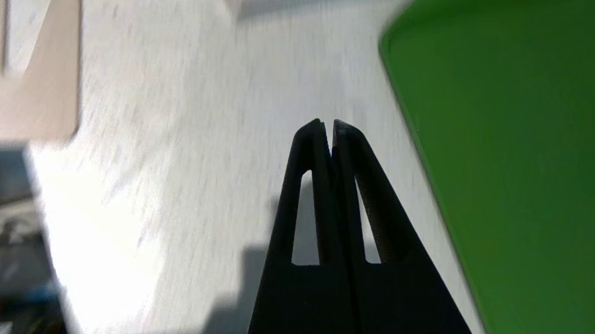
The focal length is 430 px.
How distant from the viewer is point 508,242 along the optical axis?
37.4 centimetres

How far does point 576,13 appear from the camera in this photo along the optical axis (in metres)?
0.439

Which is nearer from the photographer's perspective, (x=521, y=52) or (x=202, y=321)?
(x=202, y=321)

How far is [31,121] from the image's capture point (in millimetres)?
295

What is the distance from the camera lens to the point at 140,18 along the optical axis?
0.330 metres

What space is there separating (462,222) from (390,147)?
88 mm

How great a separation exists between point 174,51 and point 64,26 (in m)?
0.082

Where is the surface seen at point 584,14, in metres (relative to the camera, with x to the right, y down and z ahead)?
(0.302, -0.160, 0.441)

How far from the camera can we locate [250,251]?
31.2 centimetres

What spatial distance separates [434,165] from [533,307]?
147 millimetres

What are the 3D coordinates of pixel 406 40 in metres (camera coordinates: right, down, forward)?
(0.102, -0.119, 0.396)

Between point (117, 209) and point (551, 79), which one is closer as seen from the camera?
point (117, 209)

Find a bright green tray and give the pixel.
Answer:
[551, 174]

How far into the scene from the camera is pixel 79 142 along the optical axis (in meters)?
0.301

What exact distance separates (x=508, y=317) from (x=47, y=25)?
43.5cm

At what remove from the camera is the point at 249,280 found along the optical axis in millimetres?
308

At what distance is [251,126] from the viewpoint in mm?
338

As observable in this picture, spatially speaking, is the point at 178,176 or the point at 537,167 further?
the point at 537,167
